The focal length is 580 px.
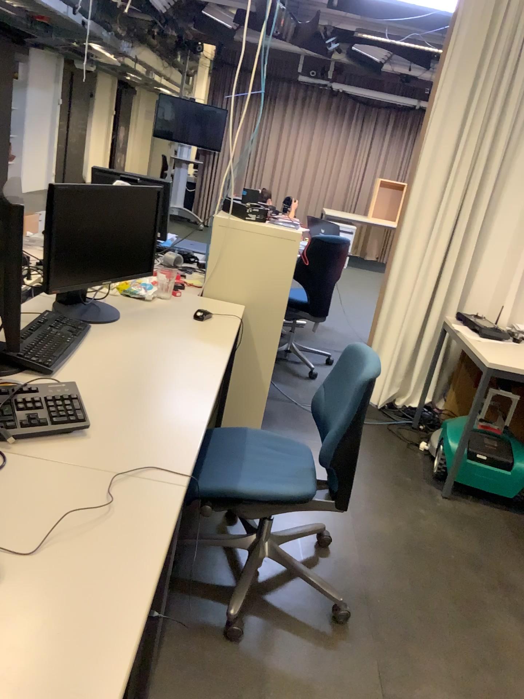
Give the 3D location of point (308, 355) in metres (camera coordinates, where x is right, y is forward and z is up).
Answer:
(0.35, 4.55, -0.06)

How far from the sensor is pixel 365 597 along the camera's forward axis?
2.13 meters

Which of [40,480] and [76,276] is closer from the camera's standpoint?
[40,480]

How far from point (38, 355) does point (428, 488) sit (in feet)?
6.76

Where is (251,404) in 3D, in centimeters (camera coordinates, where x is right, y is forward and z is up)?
(-6, 303, -30)

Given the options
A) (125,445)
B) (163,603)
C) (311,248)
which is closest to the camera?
(125,445)

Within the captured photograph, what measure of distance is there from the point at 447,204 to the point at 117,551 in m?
2.96

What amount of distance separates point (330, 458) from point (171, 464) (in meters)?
0.72

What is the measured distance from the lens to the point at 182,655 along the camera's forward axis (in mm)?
1723

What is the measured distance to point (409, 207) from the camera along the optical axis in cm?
343

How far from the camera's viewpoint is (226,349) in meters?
2.17

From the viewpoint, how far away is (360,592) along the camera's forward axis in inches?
84.6

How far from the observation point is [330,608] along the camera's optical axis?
2006mm

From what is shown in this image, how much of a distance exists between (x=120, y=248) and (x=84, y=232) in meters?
0.22

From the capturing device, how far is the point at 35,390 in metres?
1.43

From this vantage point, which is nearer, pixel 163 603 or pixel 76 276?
pixel 163 603

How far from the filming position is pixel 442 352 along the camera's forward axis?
3.65 metres

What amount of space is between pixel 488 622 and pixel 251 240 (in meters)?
1.84

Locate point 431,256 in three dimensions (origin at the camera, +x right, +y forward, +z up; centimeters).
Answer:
(101, 348, 54)

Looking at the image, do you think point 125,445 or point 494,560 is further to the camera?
point 494,560

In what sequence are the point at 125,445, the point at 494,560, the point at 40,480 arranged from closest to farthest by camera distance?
the point at 40,480, the point at 125,445, the point at 494,560

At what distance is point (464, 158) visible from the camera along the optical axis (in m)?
3.31

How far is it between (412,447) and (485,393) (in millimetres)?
747
